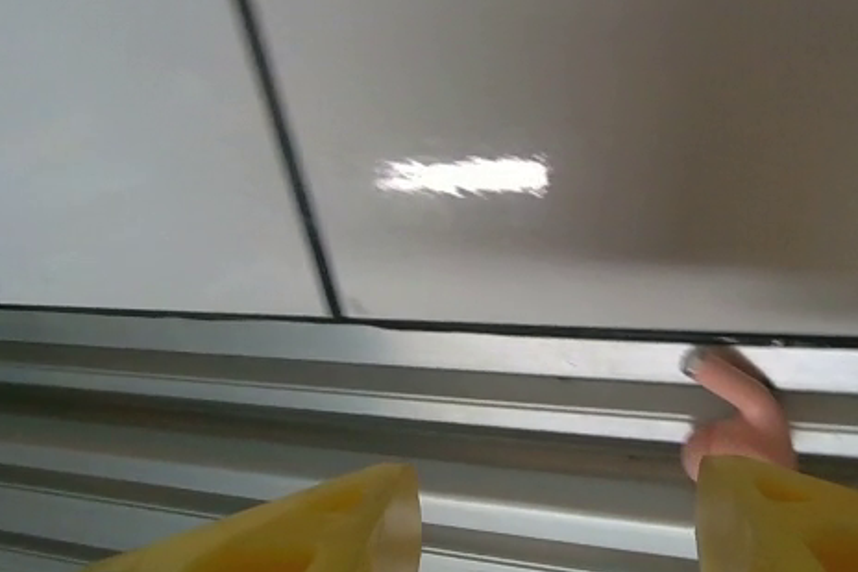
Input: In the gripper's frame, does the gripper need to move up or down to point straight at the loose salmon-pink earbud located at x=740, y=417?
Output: Shift down.
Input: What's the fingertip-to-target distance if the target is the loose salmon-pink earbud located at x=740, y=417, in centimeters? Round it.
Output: That's about 6 centimetres.
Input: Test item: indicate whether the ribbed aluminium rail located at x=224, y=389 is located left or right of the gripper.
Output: left
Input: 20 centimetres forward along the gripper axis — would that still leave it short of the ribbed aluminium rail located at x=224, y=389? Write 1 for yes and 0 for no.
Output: 0
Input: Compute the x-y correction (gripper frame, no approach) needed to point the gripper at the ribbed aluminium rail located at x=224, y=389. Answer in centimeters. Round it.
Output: It's 8 centimetres to the left and 5 centimetres down in the gripper's frame.
